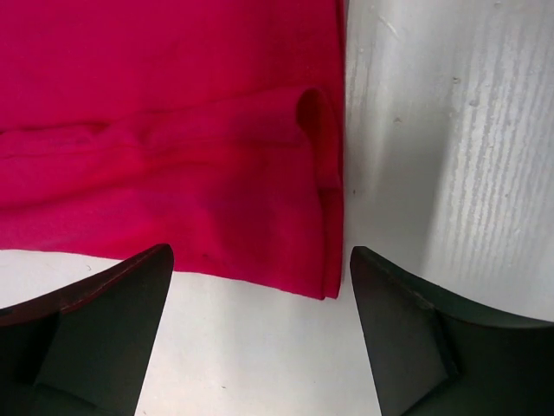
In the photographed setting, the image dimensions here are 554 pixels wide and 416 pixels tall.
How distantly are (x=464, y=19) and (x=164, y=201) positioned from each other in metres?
0.15

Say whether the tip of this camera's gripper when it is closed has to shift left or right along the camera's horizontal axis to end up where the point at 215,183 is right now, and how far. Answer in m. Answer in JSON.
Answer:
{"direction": "left", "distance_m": 0.023}

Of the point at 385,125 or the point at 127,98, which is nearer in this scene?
the point at 385,125

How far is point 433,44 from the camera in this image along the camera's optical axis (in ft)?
0.41

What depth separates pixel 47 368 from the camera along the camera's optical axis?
0.221 ft

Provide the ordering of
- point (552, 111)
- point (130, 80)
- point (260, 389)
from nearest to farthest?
point (552, 111), point (130, 80), point (260, 389)

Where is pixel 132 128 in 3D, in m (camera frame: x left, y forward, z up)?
(0.072, 0.172, 0.043)

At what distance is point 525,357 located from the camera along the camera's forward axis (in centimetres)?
5.1

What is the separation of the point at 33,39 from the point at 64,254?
133 mm

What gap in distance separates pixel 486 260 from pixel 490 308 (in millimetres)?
76

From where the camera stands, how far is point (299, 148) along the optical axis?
0.15m

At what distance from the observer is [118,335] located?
99mm

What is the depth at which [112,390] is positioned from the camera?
96 millimetres

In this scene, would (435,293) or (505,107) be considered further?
(505,107)

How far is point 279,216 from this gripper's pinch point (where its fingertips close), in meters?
0.02

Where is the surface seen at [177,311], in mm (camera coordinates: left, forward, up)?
(61, 215, -62)

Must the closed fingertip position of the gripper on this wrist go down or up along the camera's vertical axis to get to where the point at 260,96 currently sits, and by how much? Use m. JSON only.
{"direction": "up", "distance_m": 0.068}

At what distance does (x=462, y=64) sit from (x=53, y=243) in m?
0.25

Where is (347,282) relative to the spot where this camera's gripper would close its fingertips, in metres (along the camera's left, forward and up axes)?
(-0.043, 0.020, -0.017)

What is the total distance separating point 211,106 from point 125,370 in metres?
0.11

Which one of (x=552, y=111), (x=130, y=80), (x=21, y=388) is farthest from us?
(x=130, y=80)

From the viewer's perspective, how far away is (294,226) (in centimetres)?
16.3

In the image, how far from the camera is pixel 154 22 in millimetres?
151

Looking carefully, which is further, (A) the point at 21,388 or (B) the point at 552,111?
(B) the point at 552,111

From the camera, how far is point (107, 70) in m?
0.17

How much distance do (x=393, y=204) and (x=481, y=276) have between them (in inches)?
1.97

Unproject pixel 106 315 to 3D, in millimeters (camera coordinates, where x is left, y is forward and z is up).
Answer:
(45, 91, -28)
